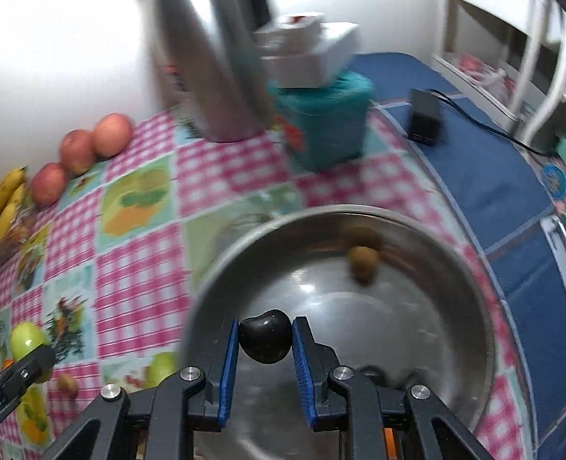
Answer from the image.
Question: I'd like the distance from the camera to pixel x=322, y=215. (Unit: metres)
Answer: 0.198 metres

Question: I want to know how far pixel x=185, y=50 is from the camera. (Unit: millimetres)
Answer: 204 millimetres

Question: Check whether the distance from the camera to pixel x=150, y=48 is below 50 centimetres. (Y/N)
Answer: Y

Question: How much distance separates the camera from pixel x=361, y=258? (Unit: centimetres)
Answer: 18.9 centimetres

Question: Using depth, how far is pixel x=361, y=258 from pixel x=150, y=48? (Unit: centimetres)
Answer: 41.1 centimetres

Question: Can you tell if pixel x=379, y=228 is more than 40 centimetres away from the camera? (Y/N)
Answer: N

